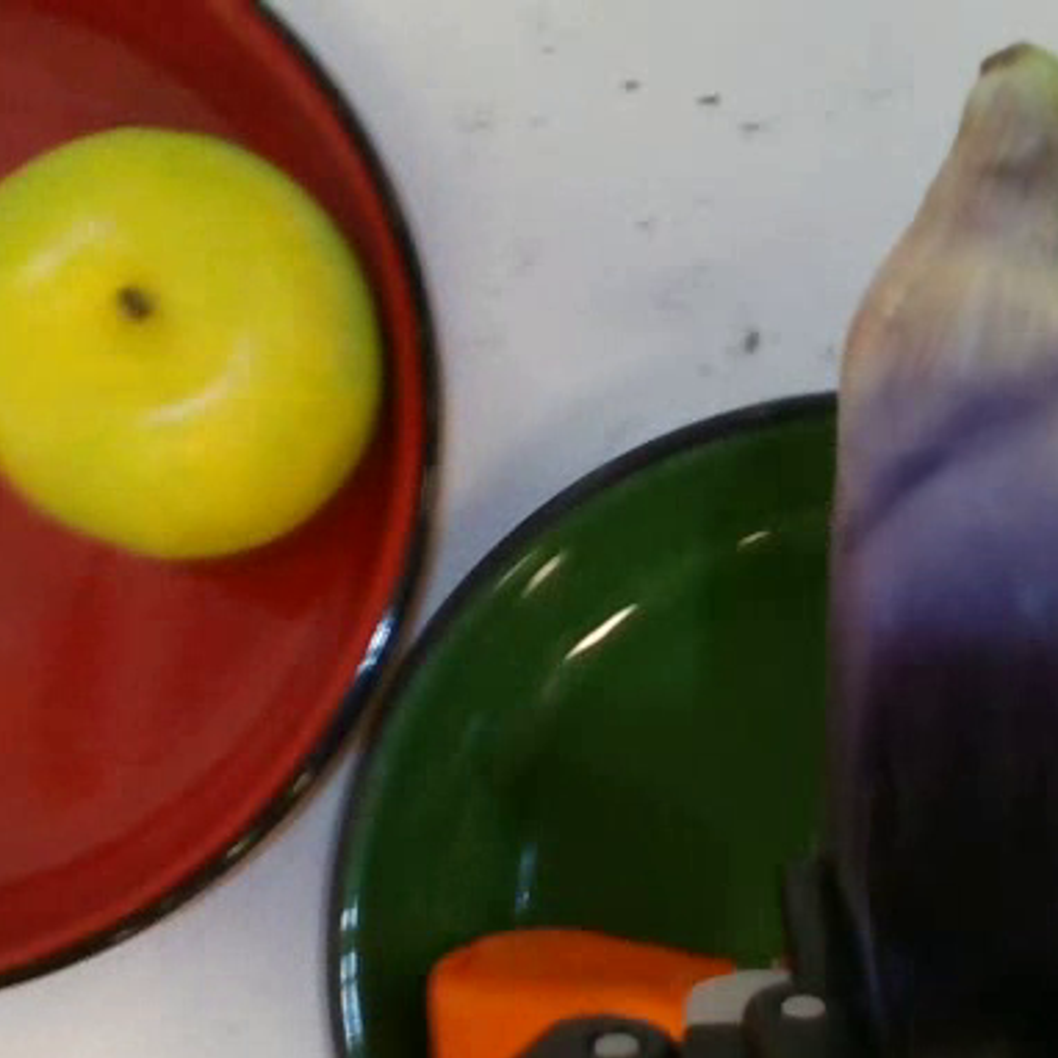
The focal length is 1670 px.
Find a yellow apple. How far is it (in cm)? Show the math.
Position in the image: (156, 339)
Edges: (14, 490), (308, 197)
Apparent size = √((308 - 14)² + (490 - 197)²) = 415 px
Physical size ≈ 8.0 cm
Depth = focal length × physical size / apparent size = 1670 × 8.0 / 415 = 32.2 cm
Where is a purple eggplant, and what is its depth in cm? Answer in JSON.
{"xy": [976, 596], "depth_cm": 15.2}
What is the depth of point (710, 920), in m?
0.36
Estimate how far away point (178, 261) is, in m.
0.31
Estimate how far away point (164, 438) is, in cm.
31.4
